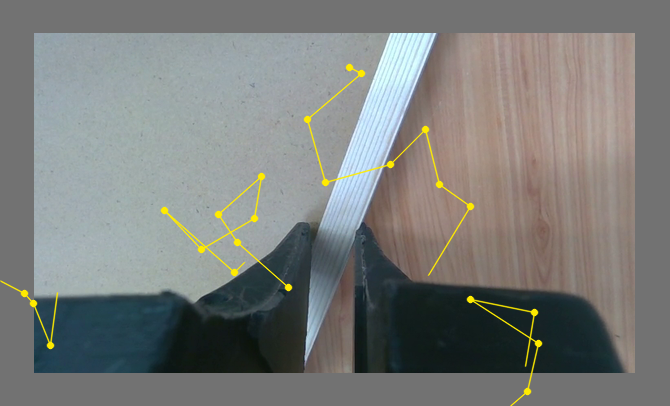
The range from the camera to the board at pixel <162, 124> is 16.3 cm.
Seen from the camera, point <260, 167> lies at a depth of 15.6 cm.
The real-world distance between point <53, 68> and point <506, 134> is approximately 21.1 cm.
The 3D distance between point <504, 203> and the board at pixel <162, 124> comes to 15.6 cm.
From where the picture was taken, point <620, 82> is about 12.4 cm away.
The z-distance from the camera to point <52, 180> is 18.2 cm.
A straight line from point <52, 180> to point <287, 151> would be 13.1 cm long.
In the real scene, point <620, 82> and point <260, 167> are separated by 14.5 cm, point to point.
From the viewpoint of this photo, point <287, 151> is 15.2 cm away.
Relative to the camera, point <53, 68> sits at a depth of 16.9 cm.
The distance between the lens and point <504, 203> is 14.0 cm.
